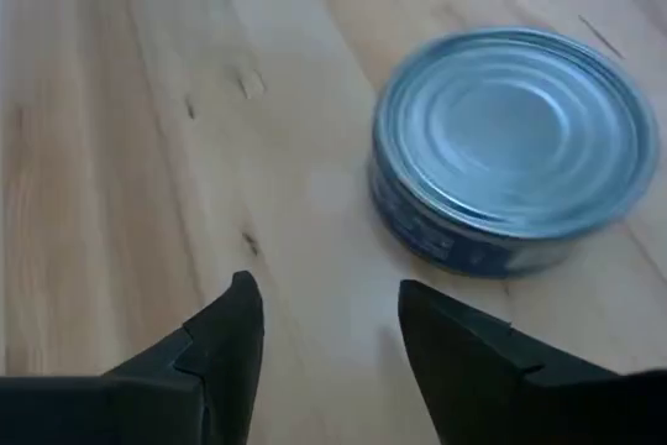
The gap from the gripper tips to the tin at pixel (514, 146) is around 6.7 centimeters.
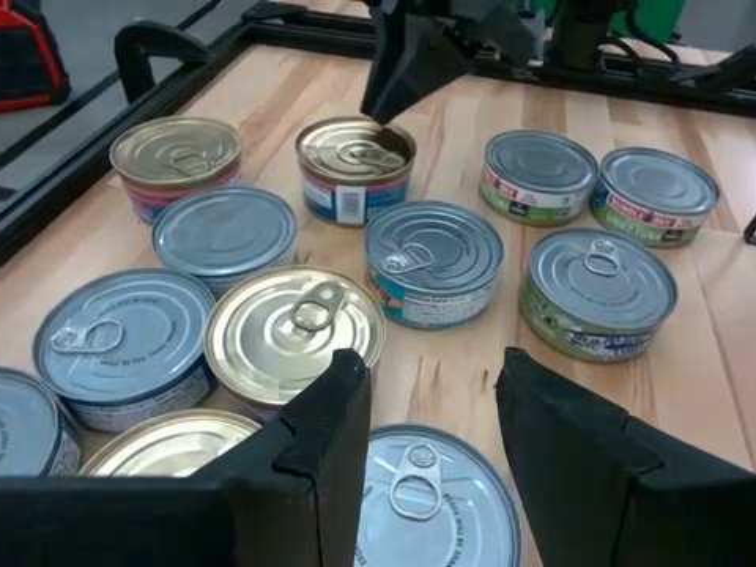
The gap from the gripper tips to the silver-topped tin at pixel (419, 489) is around 11.9 centimeters.
